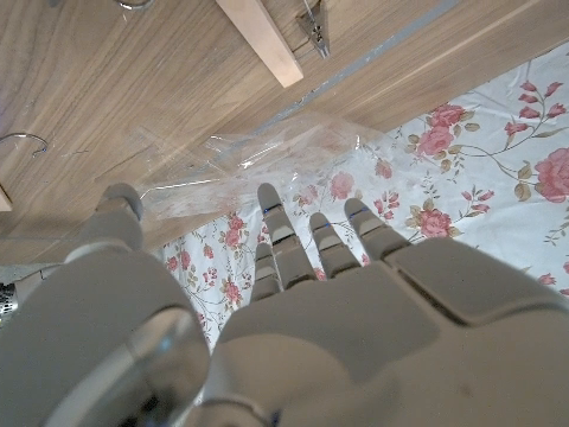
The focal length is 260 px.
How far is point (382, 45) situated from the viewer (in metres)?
0.358

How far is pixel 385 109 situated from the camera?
518mm

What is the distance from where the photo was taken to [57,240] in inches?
24.04

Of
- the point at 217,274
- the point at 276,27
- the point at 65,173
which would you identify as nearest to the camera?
the point at 276,27

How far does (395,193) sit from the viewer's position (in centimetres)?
60.8

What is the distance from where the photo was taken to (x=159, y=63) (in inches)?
10.81

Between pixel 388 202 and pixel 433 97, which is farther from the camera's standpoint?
pixel 388 202

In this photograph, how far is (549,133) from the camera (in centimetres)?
48.8

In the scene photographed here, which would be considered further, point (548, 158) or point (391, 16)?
point (548, 158)

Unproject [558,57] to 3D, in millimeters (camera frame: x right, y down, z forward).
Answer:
(458, -240, 491)

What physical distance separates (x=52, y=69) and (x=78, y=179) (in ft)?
0.731

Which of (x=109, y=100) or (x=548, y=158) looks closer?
(x=109, y=100)

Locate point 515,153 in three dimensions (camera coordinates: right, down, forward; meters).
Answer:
(0.407, -0.097, 0.509)

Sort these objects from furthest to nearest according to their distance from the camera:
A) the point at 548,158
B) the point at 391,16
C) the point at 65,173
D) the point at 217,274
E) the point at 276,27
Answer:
the point at 217,274
the point at 548,158
the point at 65,173
the point at 391,16
the point at 276,27

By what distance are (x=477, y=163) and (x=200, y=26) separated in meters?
0.532

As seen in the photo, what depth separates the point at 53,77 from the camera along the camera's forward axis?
24.9cm

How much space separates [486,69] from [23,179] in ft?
2.548

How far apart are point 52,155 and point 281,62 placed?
1.092 ft

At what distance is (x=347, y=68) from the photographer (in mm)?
378

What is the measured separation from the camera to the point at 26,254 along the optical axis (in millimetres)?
637

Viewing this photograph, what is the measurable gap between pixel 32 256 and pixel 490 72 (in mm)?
1117

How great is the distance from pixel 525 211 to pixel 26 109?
74.3 centimetres

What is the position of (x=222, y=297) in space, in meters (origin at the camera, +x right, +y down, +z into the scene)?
(-0.208, 0.254, 0.851)
